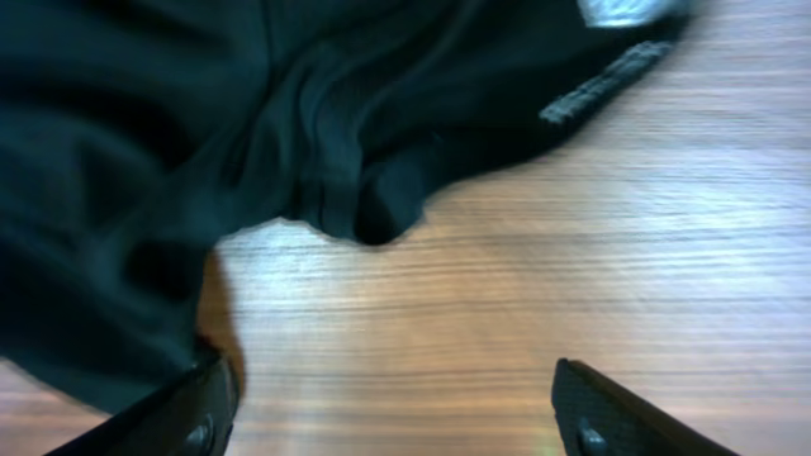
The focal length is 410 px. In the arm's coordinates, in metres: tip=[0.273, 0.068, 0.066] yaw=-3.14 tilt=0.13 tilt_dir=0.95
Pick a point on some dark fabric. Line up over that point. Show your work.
Dark fabric: pixel (207, 115)
Going straight down, the gripper lands at: (416, 221)
Gap right in the picture ≈ -0.075 m
Gap up in the picture ≈ 0.038 m
Picture right, in the arm's axes = (cos(yaw), sin(yaw)) = (cos(-3.14), sin(-3.14)) = (-1.000, -0.002)
Picture up, in the arm's axes = (-sin(yaw), cos(yaw)) = (0.002, -1.000)
Move = gap right * picture right + gap up * picture up = -0.075 * (-1.000, -0.002) + 0.038 * (0.002, -1.000) = (0.075, -0.038) m
New position = tip + move = (0.273, 0.068) + (0.075, -0.038) = (0.348, 0.030) m
Distance to move = sqrt(0.075^2 + (-0.038)^2) = 0.084 m
Lined up to begin with (within 0.02 m)? 0.084 >= 0.02, so no
